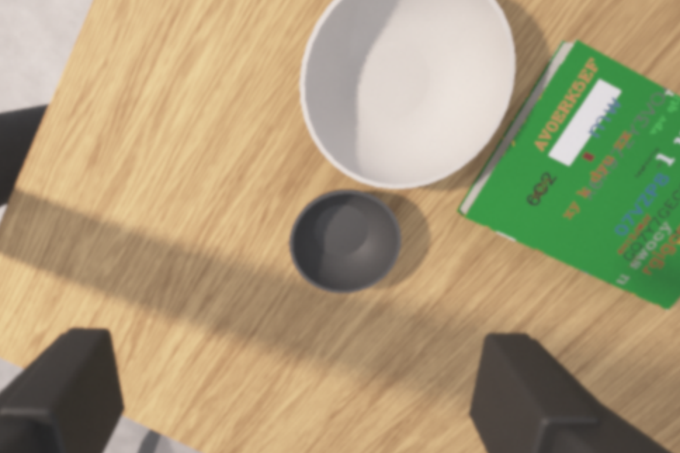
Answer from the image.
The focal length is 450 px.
forward fingertip travel left to the bowl @ (x=344, y=241) ... 292 mm
sideways alignment to the bowl @ (x=408, y=75) ... Right by 83 mm
the bowl @ (x=408, y=75) offset above or below gripper aim (wrist camera) ... Up by 43 mm
